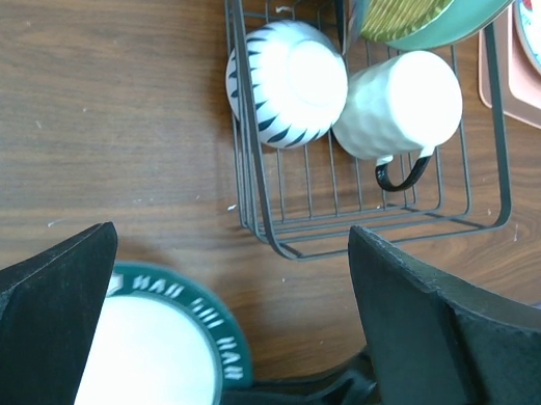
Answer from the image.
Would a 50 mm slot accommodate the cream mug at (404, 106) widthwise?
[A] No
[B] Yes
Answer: A
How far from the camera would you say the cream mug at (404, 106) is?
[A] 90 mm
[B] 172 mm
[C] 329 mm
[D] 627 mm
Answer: C
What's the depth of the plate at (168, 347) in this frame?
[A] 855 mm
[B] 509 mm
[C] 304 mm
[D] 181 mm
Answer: C
